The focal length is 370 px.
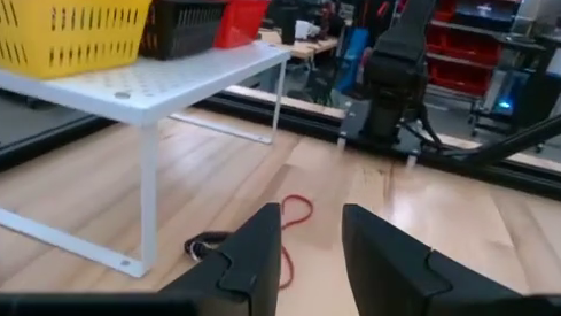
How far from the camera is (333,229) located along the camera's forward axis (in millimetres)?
379

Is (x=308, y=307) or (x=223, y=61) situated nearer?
(x=308, y=307)

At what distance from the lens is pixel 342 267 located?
328 millimetres

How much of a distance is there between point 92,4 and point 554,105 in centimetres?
366.8

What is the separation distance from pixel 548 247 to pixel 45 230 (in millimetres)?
506

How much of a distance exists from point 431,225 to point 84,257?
34.5 centimetres

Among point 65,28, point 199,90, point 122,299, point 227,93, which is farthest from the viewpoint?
point 227,93

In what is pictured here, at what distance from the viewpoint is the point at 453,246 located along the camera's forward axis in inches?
15.02

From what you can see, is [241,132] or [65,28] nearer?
[65,28]

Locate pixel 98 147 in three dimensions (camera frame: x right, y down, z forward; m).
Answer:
(-0.227, -0.013, 0.460)

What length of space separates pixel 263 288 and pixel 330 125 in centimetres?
54.5

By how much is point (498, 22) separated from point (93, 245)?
3.86 meters

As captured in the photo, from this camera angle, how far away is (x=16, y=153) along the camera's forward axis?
0.39 m

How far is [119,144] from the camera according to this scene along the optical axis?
475mm

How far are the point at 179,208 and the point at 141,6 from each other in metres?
0.19

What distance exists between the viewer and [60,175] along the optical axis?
39.2 centimetres

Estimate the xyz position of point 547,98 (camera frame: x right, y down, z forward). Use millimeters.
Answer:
(2200, -491, 3033)

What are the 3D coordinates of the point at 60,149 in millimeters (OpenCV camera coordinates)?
(-263, -10, 440)

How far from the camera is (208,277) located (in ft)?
0.21

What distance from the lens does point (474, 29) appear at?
330.4 centimetres

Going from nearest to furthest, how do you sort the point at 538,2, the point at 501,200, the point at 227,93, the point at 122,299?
1. the point at 122,299
2. the point at 501,200
3. the point at 227,93
4. the point at 538,2

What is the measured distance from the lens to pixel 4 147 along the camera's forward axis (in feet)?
1.26
